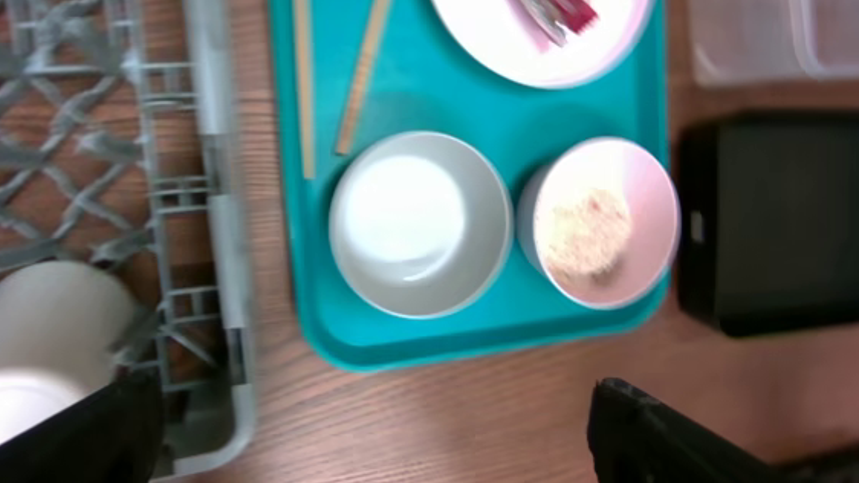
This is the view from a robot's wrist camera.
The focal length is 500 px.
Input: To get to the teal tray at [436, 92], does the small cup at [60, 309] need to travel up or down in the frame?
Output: up
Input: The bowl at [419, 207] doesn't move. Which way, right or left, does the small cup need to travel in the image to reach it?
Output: right
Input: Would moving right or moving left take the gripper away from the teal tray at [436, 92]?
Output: left
